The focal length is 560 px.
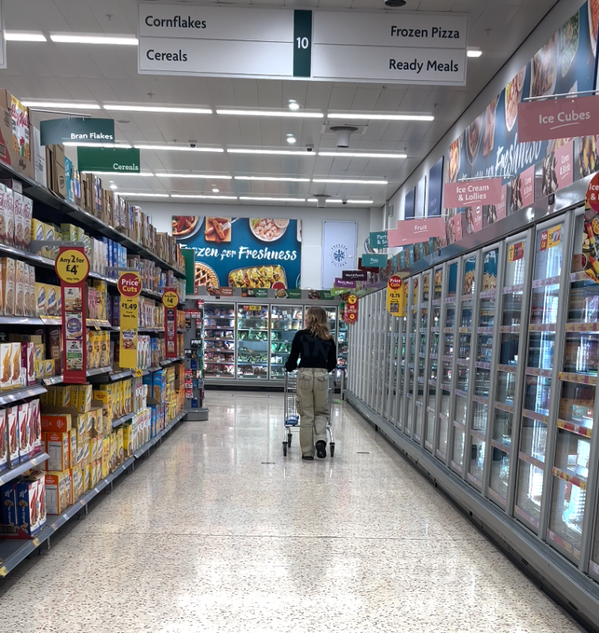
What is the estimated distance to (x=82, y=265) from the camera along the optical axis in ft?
11.8

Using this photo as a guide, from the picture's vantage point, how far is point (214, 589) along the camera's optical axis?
10.5ft

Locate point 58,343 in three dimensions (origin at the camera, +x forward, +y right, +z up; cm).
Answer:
(393, -168, -19)

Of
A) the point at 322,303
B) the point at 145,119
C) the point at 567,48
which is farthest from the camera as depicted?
the point at 322,303

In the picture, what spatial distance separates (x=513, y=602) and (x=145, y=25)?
4832 millimetres

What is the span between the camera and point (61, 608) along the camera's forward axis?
296cm

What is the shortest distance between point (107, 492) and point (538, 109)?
14.9 ft

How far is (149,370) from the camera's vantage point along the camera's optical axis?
6559 millimetres

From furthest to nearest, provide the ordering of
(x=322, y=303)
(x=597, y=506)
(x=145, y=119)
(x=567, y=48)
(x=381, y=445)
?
(x=322, y=303) → (x=145, y=119) → (x=381, y=445) → (x=567, y=48) → (x=597, y=506)

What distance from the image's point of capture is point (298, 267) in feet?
51.9

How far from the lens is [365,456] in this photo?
679cm

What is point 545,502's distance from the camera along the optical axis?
3346mm

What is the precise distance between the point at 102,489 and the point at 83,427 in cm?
82

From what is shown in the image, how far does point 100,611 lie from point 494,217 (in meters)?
3.92

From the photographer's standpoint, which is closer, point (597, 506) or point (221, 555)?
point (597, 506)

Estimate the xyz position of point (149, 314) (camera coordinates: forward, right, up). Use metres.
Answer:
(6.65, -1.78, 0.02)

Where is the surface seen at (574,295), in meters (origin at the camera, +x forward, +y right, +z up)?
(3.23, 1.58, 0.12)

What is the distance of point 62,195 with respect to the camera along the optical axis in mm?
3982

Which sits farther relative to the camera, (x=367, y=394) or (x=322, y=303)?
(x=322, y=303)

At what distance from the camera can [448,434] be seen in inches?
203

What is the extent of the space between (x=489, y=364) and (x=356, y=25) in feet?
9.60

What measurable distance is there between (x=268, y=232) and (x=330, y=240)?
176 cm
